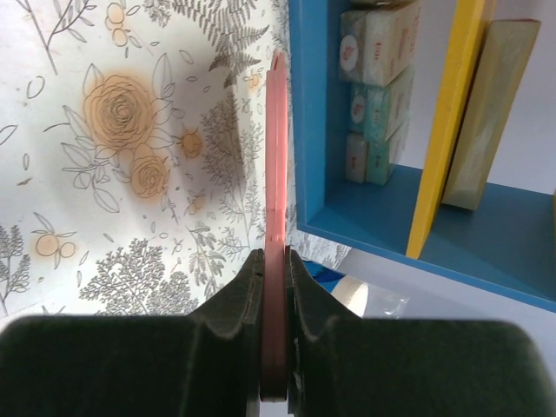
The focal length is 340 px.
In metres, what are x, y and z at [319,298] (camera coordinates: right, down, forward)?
(0.011, 0.023, 0.089)

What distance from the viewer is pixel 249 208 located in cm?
31.9

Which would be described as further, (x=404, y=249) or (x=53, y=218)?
(x=404, y=249)

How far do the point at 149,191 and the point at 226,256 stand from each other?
113 millimetres

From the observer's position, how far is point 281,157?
15.3cm

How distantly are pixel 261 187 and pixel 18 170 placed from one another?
0.674 ft

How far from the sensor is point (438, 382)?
0.030 meters

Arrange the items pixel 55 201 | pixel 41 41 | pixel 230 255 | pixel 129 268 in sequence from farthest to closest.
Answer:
pixel 230 255 → pixel 129 268 → pixel 55 201 → pixel 41 41

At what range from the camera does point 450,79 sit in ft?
0.820

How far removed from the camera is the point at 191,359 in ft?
0.103

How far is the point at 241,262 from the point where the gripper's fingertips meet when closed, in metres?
0.188

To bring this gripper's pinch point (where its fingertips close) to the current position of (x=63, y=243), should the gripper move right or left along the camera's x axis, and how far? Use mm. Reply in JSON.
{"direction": "left", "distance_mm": 110}

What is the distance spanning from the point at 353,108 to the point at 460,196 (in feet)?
0.545

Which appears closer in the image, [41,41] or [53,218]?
[41,41]

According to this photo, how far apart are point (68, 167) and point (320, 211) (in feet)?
1.021

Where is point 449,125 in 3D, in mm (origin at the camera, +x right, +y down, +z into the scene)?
(141, -72, 279)

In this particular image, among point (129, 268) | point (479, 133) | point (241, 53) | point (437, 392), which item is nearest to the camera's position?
point (437, 392)

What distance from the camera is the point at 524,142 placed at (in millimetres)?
547

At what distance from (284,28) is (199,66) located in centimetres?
11.0

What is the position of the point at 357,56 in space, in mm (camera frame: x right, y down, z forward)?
(82, -162, 352)

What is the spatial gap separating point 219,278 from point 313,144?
0.572 feet

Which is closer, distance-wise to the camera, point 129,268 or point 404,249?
point 129,268

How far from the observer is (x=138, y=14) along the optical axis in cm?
17.7

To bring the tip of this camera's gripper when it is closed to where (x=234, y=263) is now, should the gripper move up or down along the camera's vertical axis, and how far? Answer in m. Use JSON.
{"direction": "down", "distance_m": 0.029}

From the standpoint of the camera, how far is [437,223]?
40.0 centimetres

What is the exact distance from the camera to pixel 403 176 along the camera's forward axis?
486 mm

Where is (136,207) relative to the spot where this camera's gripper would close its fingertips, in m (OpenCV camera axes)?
(-0.085, -0.022, 0.059)
